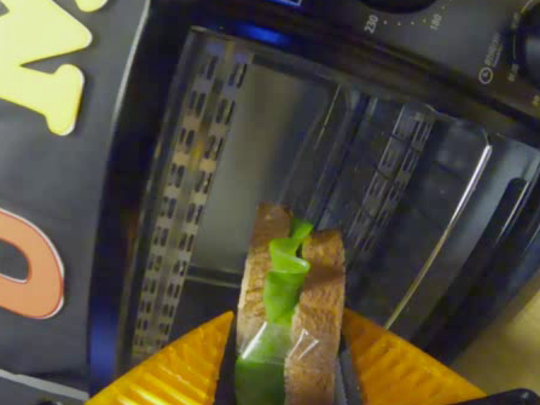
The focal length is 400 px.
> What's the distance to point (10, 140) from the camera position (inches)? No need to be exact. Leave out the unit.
20
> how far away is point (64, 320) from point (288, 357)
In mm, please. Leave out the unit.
773
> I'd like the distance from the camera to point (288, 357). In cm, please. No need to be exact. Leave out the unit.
11
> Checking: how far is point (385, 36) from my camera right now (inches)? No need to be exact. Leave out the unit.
4
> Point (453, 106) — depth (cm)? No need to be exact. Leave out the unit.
12
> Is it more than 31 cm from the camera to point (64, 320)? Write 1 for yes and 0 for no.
1
